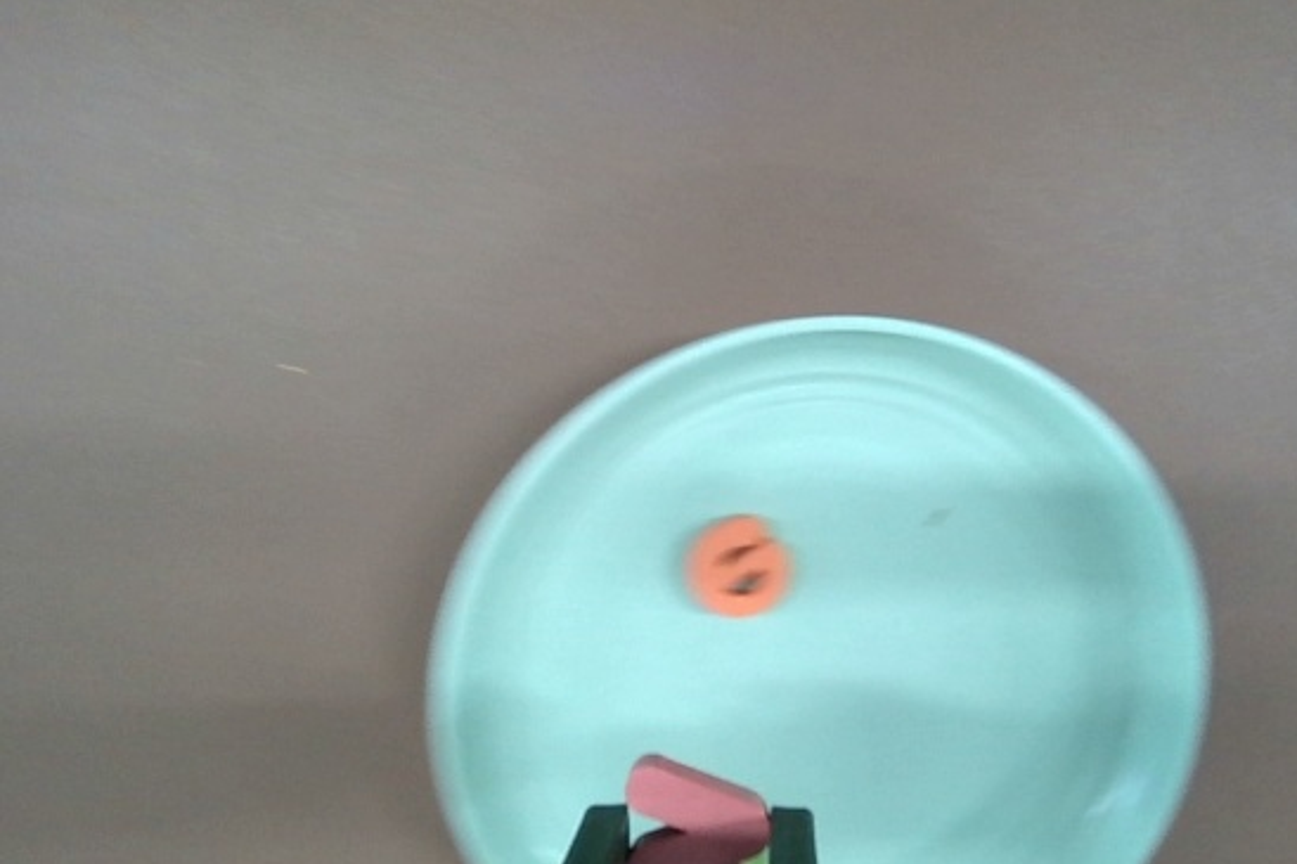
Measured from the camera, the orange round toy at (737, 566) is 24 cm away.
